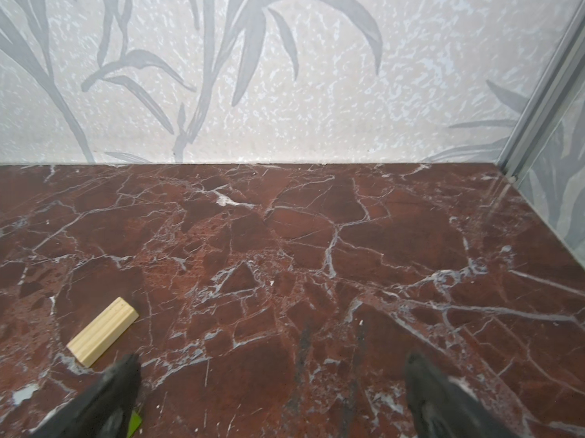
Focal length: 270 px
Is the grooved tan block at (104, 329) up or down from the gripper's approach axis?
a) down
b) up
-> a)
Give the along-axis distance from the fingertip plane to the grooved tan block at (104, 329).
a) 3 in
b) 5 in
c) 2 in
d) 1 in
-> b)
